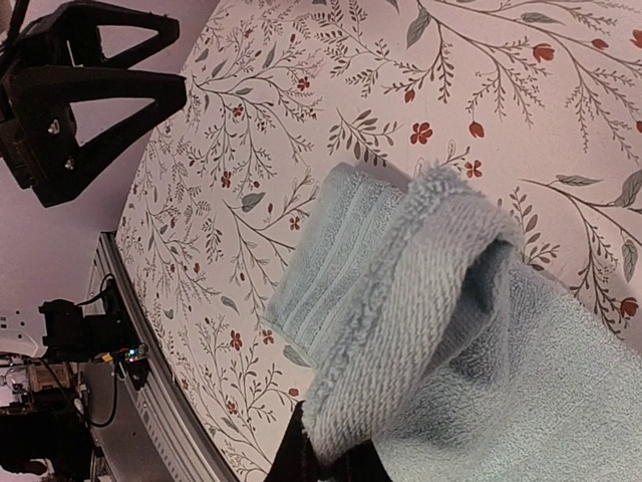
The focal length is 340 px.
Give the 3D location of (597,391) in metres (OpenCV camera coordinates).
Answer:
(0.150, 0.083, 0.132)

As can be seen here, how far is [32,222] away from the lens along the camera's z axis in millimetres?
468

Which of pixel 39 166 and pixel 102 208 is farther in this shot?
pixel 102 208

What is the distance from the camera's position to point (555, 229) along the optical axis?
16.7 centimetres

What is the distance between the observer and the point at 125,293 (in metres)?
0.482

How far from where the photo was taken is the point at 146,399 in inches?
17.11

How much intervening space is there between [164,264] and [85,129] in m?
0.282

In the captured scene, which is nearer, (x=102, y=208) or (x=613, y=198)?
(x=613, y=198)

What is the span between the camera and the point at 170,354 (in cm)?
39.9

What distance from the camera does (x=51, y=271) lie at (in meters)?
0.552

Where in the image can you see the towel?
[421, 302]

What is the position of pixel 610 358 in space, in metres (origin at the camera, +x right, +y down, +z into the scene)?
(0.152, 0.064, 0.129)

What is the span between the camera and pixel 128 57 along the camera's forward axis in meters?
0.189

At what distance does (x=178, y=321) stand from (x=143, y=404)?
196 mm

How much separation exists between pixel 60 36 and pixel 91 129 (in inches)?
15.74

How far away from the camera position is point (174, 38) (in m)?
0.193

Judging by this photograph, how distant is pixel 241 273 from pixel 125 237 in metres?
0.313

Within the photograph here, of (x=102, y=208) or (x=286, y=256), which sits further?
(x=102, y=208)
